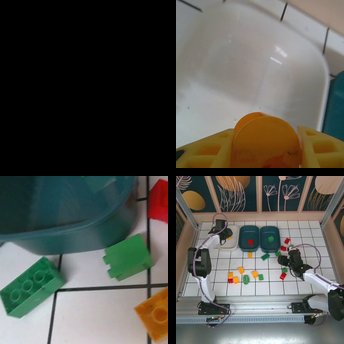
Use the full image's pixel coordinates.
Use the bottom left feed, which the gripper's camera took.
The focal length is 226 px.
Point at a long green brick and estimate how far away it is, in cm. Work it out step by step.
Pixel: (32, 286)
Opposite edges: (19, 275), (41, 302)
Size in pixels = sqrt((41 - 19)**2 + (302 - 275)**2) = 35 px
Actual size ~ 3.6 cm
Depth = focal length * actual size / size in pixels = 226 * 3.6 / 35 = 23.2 cm
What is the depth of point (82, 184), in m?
0.281
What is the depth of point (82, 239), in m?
0.206
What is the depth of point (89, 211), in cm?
26.2
